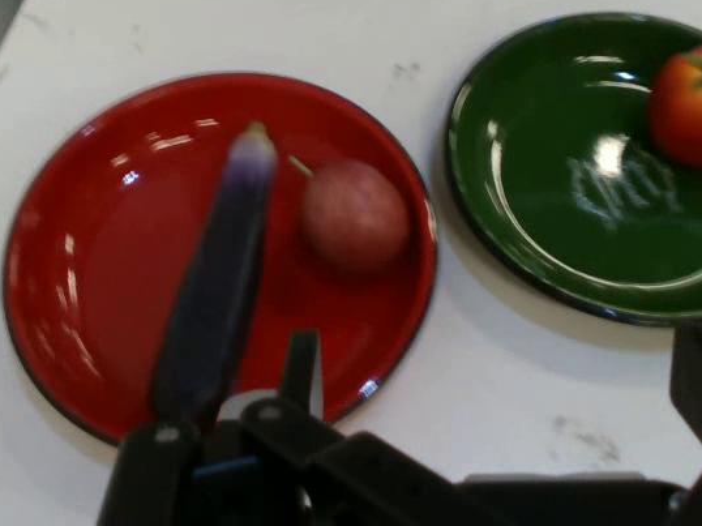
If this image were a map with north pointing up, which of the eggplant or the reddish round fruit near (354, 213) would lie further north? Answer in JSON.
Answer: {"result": "the reddish round fruit"}
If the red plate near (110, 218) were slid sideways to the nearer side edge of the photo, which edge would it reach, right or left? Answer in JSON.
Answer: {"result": "left"}
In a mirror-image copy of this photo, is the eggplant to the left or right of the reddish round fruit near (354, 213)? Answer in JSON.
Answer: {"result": "right"}
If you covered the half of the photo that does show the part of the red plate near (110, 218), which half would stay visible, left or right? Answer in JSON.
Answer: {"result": "right"}
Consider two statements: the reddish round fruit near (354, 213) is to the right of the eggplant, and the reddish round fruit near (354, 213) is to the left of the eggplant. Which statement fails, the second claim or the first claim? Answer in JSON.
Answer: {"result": "the second claim"}
